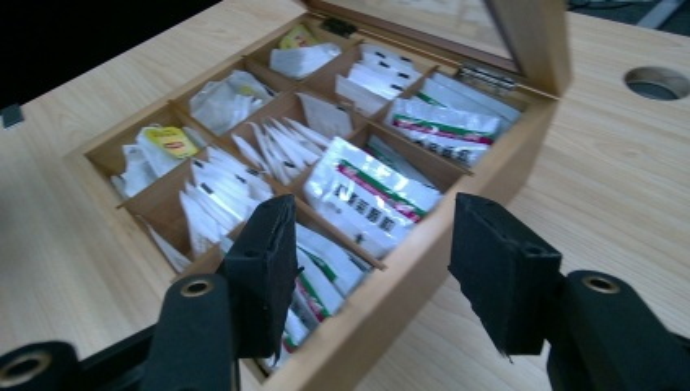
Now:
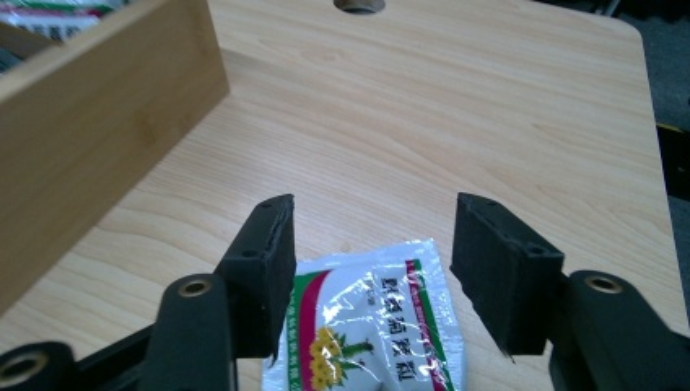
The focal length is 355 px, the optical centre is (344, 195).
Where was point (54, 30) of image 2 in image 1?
[447, 150]
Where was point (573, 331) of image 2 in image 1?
on the gripper
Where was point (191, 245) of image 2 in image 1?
hidden
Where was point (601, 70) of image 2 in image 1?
out of view
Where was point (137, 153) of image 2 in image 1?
hidden
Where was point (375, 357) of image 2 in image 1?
out of view
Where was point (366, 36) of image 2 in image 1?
[674, 130]
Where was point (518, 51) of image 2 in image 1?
out of view
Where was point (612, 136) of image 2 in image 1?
out of view
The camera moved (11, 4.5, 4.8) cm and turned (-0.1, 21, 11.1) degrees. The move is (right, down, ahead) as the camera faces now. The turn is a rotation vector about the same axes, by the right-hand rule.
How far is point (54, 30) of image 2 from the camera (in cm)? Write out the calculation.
In image 1: (447, 150)
Lens distortion: small
Without the rotation = (447, 150) rotated by (0.1, -21, -11.1) degrees = (305, 145)
Disparity in x = 305 - 54 = 251 px
Pixels from centre = 305 - 344 = -39 px
Depth = (focal length * move right - pixels from centre * move ahead) / disparity = (355 * 11 - (-39) * 4.8) / 251 = (3905 - (-187.2)) / 251 = 4092.2 / 251 = 16.3 cm
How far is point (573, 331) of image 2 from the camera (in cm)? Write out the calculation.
In image 1: it moves with the camera, so can't triangulate
Estimated depth: about 6.3 cm
